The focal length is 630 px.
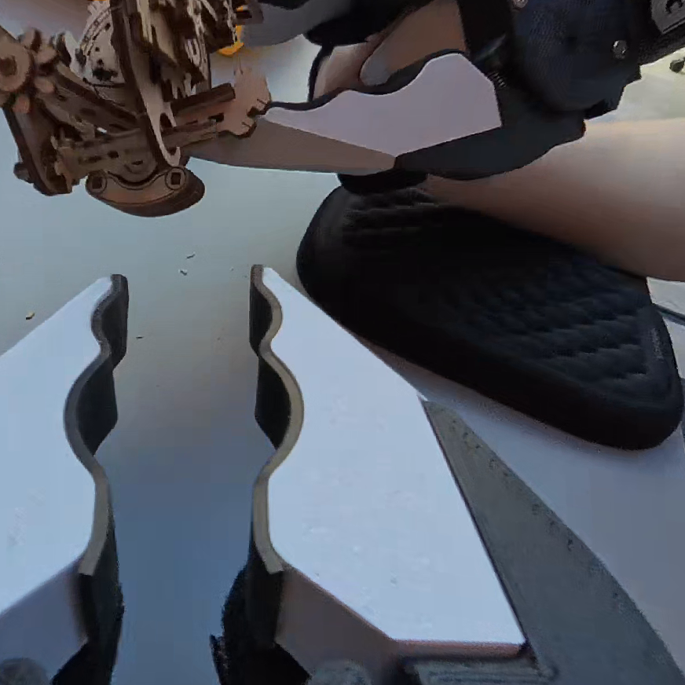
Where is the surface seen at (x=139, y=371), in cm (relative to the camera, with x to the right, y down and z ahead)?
(-7.8, 1.0, 22.9)

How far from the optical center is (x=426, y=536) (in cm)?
7.8

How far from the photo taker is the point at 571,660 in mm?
69

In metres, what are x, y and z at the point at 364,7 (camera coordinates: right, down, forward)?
(0.004, -0.110, 0.212)

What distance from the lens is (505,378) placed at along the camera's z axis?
11.50 inches

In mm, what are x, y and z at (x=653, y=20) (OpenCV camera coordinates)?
(94, -104, 230)

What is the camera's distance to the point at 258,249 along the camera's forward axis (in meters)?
0.309

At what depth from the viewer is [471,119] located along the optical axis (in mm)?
206

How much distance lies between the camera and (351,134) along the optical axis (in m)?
0.184

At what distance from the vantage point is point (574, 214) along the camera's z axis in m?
0.363

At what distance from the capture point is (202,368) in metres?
0.243

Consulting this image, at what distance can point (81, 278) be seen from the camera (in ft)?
0.814
